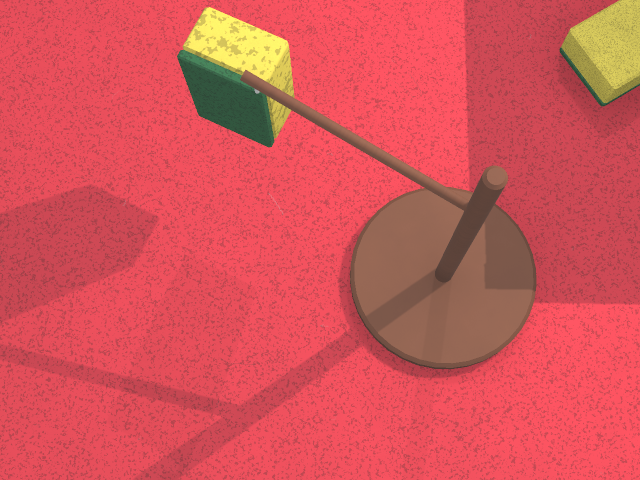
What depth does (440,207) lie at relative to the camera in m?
0.675

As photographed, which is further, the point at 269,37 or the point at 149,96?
the point at 149,96

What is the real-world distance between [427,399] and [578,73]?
0.291m

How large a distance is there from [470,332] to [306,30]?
283 millimetres

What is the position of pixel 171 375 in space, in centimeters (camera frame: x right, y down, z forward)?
(-11.1, 10.1, 65.7)

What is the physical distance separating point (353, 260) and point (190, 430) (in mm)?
174

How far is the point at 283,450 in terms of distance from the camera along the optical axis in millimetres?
642

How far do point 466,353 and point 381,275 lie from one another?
8.5cm

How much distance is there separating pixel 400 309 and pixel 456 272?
0.051 metres

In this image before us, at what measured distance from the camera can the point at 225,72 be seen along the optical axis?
506 mm

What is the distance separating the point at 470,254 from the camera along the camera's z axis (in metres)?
0.665

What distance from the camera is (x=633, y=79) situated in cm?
68.1

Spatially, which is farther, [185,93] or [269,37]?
[185,93]

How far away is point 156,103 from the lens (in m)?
0.716

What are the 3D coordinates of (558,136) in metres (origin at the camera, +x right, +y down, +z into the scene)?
(0.190, -0.083, 0.705)

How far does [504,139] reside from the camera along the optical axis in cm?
70.4

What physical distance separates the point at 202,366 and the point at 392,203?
0.189 meters

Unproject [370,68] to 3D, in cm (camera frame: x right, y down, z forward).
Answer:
(4.1, -14.0, 72.2)

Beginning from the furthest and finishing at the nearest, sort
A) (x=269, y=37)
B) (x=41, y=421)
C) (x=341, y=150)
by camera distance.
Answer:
(x=341, y=150) > (x=41, y=421) > (x=269, y=37)

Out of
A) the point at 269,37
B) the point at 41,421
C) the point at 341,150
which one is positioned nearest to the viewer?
the point at 269,37

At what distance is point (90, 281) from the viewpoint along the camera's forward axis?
67.7 centimetres

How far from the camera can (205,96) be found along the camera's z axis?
0.549 meters
